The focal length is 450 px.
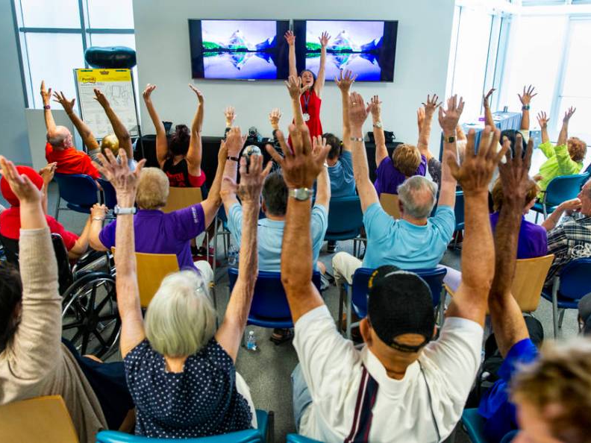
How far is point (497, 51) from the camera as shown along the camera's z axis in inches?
390

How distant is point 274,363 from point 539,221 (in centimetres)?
483

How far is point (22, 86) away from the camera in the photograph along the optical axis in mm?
8161

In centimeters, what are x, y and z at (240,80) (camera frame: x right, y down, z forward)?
(-87, -223, 702)

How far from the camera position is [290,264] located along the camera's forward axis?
1377mm

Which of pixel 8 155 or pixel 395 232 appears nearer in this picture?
pixel 395 232

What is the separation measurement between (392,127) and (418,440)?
6.38 m

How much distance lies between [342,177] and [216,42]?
3.91m

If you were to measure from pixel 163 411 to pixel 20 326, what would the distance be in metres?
0.52

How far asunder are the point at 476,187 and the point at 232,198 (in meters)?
1.73

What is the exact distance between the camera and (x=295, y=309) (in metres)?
1.38

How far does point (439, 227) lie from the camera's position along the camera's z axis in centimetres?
261

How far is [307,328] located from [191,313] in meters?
0.35

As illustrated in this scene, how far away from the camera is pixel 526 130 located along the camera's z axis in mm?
4854

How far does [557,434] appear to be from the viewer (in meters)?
0.68

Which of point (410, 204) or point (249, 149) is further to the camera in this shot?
point (249, 149)

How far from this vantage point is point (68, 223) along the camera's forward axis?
5.92 meters

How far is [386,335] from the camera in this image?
113 centimetres

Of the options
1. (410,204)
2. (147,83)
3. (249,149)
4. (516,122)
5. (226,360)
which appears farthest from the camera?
(516,122)

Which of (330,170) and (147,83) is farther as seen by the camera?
(147,83)

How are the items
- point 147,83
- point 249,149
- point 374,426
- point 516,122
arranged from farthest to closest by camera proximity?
point 516,122
point 147,83
point 249,149
point 374,426

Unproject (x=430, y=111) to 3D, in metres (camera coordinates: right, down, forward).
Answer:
(1.13, -0.92, 3.73)

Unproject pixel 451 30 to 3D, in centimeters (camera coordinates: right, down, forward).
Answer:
(234, -286, 670)
